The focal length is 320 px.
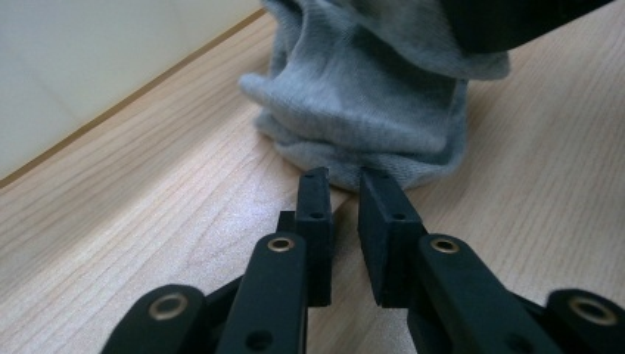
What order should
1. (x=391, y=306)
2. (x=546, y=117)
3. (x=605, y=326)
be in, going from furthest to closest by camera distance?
(x=546, y=117), (x=391, y=306), (x=605, y=326)

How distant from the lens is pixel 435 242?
0.220 ft

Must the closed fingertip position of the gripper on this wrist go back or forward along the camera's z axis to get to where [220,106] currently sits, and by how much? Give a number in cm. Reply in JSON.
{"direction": "forward", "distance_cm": 2.7}

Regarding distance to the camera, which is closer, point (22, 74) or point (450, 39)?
point (450, 39)

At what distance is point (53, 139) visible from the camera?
0.12 m

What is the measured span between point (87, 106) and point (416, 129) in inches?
4.89

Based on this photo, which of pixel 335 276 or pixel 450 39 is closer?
pixel 450 39

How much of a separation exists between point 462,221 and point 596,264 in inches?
1.70

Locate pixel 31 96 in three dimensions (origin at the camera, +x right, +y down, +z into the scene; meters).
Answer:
(-0.096, -0.027, 0.108)

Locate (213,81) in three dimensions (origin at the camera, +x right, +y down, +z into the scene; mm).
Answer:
(-47, -45, 149)

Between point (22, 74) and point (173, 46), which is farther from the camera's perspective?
point (173, 46)

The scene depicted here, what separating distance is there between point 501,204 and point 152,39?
15.1 centimetres

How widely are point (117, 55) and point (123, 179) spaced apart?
48 mm

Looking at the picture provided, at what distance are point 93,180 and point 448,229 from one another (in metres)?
0.13

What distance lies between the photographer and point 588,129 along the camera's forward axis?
0.14 metres

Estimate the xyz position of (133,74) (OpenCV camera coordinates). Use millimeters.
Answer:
(-75, -43, 133)

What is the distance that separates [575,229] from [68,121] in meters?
0.19

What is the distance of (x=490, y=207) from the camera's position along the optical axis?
11.5 cm

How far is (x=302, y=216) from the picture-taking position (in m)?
0.07

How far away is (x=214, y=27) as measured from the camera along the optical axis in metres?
0.15

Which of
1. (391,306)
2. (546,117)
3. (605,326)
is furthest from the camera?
(546,117)

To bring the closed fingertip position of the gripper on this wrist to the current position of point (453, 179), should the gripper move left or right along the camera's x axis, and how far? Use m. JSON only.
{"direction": "right", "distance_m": 0.044}

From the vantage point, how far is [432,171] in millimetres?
98

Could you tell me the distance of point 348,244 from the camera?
4.02 inches

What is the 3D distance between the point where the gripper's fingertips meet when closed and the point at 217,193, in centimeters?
4.5

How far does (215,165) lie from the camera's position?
125mm

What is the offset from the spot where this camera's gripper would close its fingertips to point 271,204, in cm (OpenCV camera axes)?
(-2.4, 0.2, 0.2)
